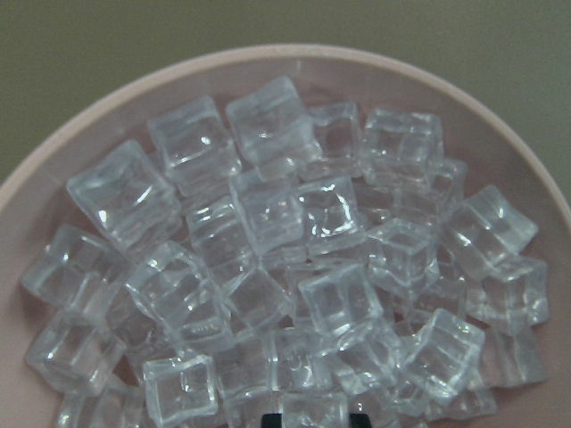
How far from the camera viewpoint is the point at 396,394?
0.530 ft

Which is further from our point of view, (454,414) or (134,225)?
(454,414)

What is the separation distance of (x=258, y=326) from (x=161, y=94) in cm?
9.4

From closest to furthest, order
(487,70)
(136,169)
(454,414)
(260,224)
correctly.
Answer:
(136,169), (260,224), (454,414), (487,70)

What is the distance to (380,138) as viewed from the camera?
0.446 ft

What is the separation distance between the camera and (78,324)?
0.140 meters

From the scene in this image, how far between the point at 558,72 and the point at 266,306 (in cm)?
21.5

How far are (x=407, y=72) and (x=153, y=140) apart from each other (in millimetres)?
74

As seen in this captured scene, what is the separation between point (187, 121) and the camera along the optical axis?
0.392 feet

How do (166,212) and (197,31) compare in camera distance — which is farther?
(197,31)

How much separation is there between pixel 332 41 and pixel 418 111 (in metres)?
0.097

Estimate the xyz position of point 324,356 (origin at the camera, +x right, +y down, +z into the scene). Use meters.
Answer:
(0.015, 0.053, 0.157)

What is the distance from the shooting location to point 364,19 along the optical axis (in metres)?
0.210

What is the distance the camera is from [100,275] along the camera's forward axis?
137 millimetres

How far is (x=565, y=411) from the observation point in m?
0.145

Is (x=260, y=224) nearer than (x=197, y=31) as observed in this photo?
Yes

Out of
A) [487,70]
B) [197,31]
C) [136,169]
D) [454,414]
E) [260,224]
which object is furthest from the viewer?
[487,70]

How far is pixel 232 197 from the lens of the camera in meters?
0.141

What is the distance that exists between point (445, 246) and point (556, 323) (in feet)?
0.150

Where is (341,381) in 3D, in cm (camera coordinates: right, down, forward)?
(2.1, 6.2, 15.6)

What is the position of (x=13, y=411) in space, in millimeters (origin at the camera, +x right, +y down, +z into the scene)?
(-91, 65, 137)

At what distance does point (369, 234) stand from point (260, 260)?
42mm

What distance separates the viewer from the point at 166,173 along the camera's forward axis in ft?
0.410
